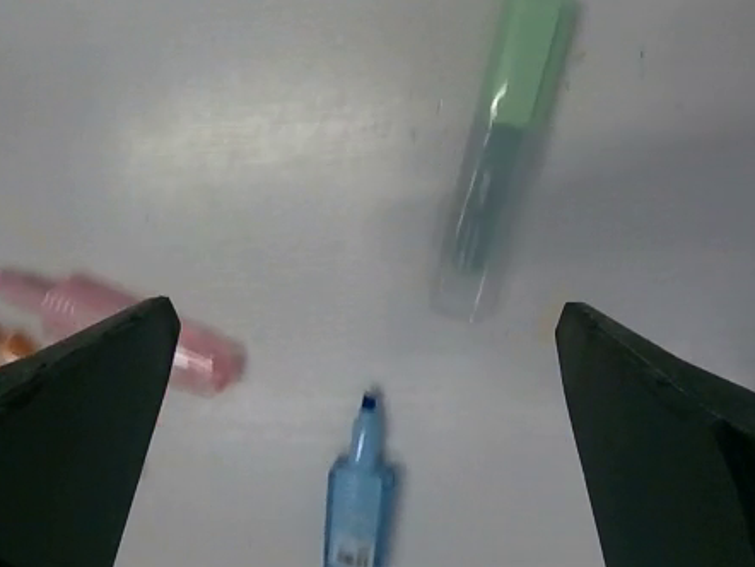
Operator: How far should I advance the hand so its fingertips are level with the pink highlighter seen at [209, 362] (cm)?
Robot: 5.0cm.
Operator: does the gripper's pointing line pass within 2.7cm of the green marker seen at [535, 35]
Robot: No.
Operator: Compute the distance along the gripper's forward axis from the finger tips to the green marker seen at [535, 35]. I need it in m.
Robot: 0.109m.
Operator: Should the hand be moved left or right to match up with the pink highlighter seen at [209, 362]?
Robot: Left.
